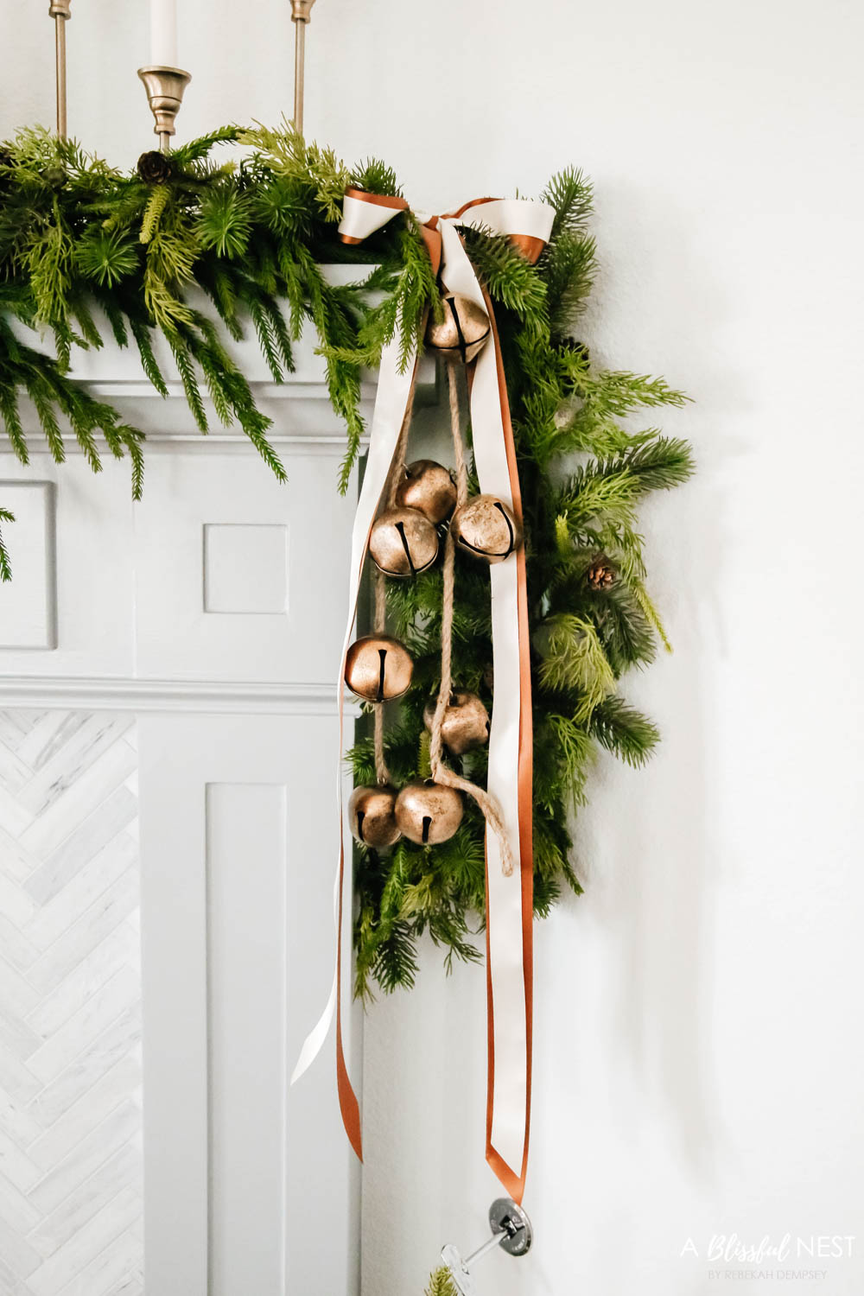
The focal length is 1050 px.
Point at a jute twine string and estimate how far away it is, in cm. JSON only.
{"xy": [448, 645], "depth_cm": 100.8}
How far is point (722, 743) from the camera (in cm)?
116.7
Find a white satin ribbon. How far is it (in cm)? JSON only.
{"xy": [501, 638], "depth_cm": 102.6}
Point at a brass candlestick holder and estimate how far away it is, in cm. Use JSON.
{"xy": [165, 98], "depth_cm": 98.2}
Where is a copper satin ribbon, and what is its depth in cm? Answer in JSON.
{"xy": [519, 959], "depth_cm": 102.6}
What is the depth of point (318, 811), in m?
1.14
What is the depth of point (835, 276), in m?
1.12
